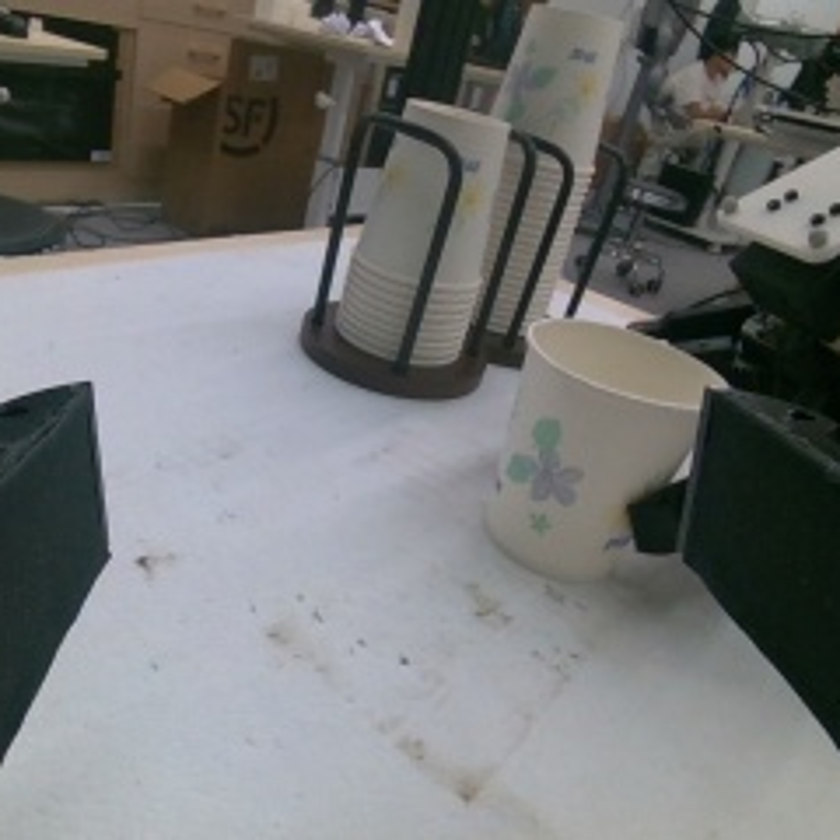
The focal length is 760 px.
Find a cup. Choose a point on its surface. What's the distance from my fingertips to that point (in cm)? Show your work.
Where the fingertips would meet: pixel (390, 470), depth ≈ 11.4 cm
Cup: pixel (600, 432), depth ≈ 24.9 cm
Forward = object depth − fingertip depth = 24.9 − 11.4 = 13.5 cm
Right of the fingertips ≈ 8.0 cm
Down from the fingertips ≈ -0.4 cm
Straight-line distance = √(forward² + right² + down²) = √(13.5² + 8.0² + (-0.4)²) = 15.7 cm
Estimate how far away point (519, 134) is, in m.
0.398
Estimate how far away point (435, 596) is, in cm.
26.2
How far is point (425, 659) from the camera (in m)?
0.235
